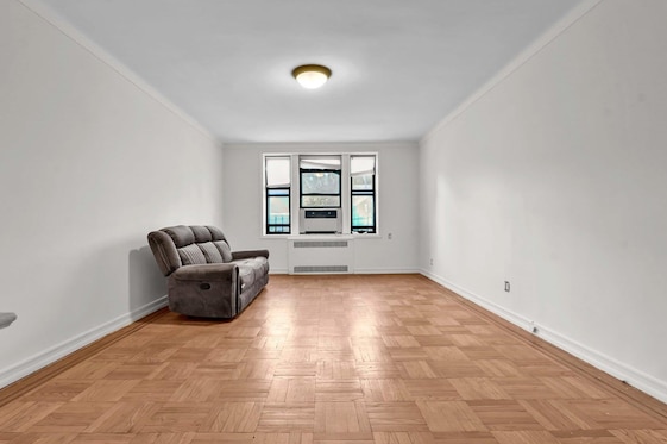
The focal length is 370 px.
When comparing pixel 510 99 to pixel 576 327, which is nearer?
pixel 576 327

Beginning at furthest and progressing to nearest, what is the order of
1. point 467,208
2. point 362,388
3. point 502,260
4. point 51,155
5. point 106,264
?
1. point 467,208
2. point 502,260
3. point 106,264
4. point 51,155
5. point 362,388

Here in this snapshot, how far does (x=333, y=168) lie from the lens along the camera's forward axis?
7.62 meters

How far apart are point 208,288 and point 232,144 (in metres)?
4.14

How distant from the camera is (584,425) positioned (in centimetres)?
187

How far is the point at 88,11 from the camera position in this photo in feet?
8.90

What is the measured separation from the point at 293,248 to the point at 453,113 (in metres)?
3.73

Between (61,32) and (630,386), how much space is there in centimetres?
466

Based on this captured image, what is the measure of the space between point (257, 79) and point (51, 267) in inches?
105

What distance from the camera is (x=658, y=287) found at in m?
2.17

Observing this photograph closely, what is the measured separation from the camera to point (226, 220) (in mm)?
7325

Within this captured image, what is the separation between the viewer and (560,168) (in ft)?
9.86

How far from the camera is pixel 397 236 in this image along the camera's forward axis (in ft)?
24.3

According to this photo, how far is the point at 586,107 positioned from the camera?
2.71 metres

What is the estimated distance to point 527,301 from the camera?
347 cm

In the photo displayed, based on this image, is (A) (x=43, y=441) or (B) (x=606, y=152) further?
(B) (x=606, y=152)

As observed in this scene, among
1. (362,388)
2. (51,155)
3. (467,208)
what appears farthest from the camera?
(467,208)

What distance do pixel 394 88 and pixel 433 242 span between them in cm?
300

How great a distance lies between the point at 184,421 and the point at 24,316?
4.83 feet

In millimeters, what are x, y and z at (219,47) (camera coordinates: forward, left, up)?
(3283, 1026, 1567)

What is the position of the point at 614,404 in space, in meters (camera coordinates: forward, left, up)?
(2.08, -1.55, -1.01)

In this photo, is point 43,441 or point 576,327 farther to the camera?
point 576,327

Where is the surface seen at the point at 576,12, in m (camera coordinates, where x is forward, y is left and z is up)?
(2.78, -1.79, 1.55)
